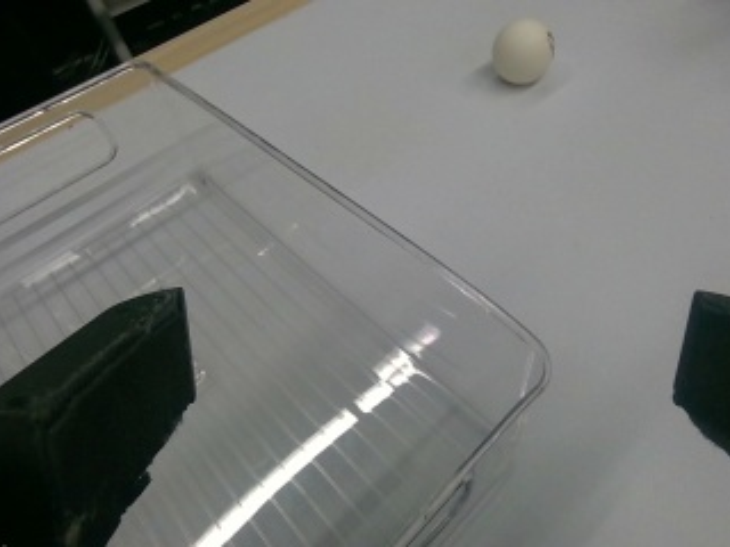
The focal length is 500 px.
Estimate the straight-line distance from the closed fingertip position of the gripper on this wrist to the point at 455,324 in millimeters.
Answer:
128

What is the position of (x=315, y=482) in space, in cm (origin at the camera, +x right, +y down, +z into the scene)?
(-2.0, 8.4, 20.1)

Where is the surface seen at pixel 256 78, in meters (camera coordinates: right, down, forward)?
(-0.085, -0.154, 0.396)

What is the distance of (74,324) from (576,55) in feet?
1.231

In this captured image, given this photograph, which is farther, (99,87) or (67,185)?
(67,185)

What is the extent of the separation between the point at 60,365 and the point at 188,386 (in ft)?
0.081

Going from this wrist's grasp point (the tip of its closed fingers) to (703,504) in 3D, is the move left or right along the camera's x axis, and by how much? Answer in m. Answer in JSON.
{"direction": "right", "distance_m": 0.110}

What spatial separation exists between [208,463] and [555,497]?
0.142m

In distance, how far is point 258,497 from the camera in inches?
7.90

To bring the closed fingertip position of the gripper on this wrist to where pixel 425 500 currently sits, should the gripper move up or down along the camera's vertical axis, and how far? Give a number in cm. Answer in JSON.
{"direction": "down", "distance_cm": 8.1}

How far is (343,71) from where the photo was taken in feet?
1.265

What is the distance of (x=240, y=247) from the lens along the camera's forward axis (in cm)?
28.6

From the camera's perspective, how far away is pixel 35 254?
12.06 inches

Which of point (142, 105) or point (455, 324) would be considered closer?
point (455, 324)

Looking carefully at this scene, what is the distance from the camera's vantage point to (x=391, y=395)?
21.9cm

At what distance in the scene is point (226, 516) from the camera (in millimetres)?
198

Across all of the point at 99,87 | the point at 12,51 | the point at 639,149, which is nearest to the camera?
the point at 99,87

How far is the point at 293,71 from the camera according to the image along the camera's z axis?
394mm

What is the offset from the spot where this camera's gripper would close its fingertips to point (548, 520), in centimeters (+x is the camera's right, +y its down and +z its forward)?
(5.3, 8.5, 6.8)

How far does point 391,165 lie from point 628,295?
0.158 meters

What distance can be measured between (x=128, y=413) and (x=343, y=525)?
0.471 ft

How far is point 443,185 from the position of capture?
0.295 m

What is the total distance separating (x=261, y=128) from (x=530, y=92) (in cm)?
19.1

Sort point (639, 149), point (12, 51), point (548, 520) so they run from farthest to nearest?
point (12, 51) → point (639, 149) → point (548, 520)

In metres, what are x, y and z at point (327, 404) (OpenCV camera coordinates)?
(-0.016, 0.058, 0.221)

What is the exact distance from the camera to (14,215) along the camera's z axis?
0.331 m

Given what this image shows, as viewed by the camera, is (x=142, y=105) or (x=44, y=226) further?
(x=142, y=105)
